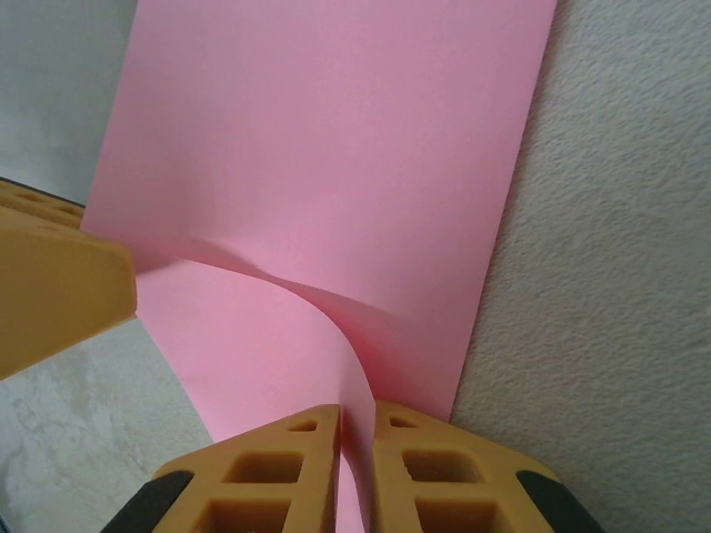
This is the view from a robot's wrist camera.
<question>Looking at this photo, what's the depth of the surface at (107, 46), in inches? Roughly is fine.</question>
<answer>Approximately 5 in.</answer>
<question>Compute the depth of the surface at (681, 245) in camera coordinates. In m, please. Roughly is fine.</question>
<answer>Approximately 0.06 m.</answer>
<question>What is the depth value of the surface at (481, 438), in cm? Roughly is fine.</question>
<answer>Approximately 7 cm.</answer>
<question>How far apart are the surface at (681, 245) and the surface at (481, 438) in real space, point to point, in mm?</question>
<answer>Approximately 42 mm.</answer>
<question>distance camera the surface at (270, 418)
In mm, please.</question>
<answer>Approximately 111 mm.</answer>
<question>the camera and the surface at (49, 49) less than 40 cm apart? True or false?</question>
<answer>True.</answer>
